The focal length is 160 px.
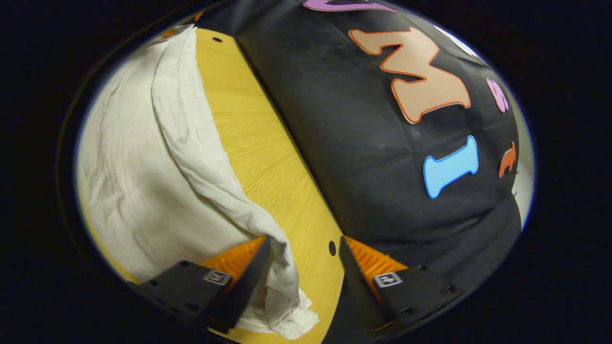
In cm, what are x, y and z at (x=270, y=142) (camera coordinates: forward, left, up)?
(34.4, 8.4, 8.9)

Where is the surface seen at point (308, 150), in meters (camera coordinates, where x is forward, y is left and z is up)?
(0.446, -0.005, 0.085)

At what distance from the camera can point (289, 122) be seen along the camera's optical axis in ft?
1.40

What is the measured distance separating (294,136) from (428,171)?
1.447 ft

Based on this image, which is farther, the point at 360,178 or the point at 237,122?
the point at 360,178

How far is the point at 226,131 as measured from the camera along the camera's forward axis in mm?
232

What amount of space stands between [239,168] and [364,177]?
0.34m

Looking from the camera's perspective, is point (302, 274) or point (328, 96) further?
point (328, 96)

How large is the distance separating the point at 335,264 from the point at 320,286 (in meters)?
0.13

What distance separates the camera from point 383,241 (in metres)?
0.53

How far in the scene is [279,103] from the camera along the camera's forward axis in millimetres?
403

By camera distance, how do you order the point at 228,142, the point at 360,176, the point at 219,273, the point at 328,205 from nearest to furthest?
the point at 219,273
the point at 228,142
the point at 360,176
the point at 328,205

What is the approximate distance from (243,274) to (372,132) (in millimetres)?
416

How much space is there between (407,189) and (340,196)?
0.738 feet

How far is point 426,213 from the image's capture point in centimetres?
43.1

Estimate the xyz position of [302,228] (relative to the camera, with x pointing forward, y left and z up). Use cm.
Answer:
(31.9, 1.0, -13.0)

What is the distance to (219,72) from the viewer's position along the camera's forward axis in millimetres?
243

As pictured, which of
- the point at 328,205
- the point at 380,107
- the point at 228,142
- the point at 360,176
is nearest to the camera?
the point at 228,142

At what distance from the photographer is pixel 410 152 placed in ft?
1.19

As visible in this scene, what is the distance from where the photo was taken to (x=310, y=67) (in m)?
0.32

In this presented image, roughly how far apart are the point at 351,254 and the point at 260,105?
0.42 metres

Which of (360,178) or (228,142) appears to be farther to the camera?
(360,178)

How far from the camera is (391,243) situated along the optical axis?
0.54 metres
